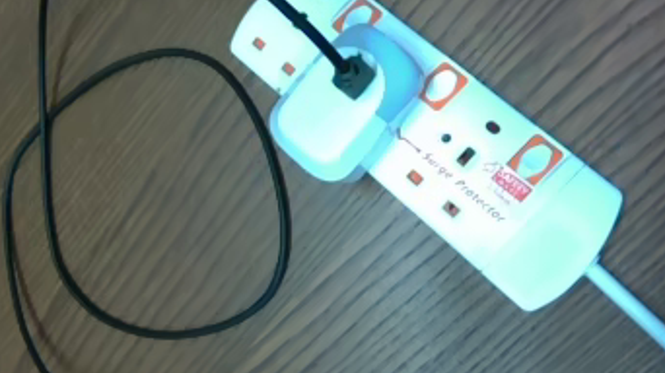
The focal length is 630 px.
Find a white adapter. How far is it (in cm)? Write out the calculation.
Pixel: (508, 197)
Endpoints: (522, 308), (614, 189)
Apparent span = √((614 - 522)² + (308 - 189)²) = 150 px
True span ≈ 6.4 cm
Depth = focal length × true span / apparent span = 630 × 6.4 / 150 = 26.9 cm
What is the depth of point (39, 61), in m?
0.405
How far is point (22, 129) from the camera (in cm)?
43.3
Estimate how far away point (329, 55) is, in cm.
24.4
